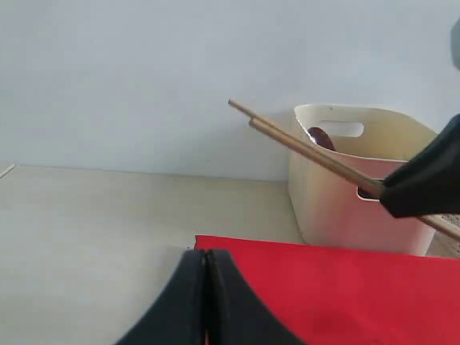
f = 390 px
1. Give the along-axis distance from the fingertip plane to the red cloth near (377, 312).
8.5in.
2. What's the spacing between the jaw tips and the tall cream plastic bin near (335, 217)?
14.9in.
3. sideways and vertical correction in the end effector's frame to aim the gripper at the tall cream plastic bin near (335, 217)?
6.0in right and 5.5in down.
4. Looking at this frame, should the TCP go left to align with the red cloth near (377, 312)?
No.
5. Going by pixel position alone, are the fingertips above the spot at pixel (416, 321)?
Yes.
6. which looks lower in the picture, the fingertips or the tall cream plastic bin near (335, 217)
The fingertips.
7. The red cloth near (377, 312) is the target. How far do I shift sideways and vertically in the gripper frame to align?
6.7in right and 7.6in down.
